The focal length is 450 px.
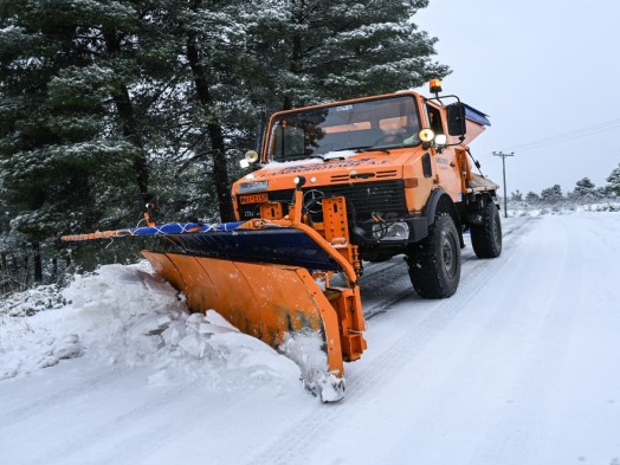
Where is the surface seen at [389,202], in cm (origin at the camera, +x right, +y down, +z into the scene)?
(74, -27, 413)

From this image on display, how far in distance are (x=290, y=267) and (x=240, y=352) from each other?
0.78 metres

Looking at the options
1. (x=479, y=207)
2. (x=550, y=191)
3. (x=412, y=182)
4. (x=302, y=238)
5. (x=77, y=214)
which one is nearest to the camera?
(x=302, y=238)

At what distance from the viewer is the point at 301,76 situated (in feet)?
35.5

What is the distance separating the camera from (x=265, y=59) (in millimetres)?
10826

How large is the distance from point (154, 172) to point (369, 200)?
6063 millimetres

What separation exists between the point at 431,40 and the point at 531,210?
2077 centimetres

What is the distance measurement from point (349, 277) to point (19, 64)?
8.53 m

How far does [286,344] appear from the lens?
9.66 ft

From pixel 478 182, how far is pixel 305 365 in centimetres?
546

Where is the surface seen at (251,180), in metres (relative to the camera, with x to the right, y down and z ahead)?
(-0.61, -0.55, 4.68)

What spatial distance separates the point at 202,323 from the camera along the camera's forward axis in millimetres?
3444

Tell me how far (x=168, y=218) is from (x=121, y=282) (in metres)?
6.59

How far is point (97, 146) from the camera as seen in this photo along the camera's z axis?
759cm

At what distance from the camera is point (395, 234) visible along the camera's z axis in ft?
13.4

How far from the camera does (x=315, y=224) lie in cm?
400

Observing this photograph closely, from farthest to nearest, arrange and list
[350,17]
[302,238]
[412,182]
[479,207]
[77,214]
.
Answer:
[350,17]
[77,214]
[479,207]
[412,182]
[302,238]

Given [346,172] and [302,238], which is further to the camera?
[346,172]

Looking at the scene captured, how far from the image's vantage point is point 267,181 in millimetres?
4548

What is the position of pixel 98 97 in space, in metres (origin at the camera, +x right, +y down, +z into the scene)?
(-3.62, -2.31, 7.63)

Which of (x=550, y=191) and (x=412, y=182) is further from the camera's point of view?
(x=550, y=191)

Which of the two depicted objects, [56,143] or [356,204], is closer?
[356,204]

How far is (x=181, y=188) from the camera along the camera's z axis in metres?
9.10
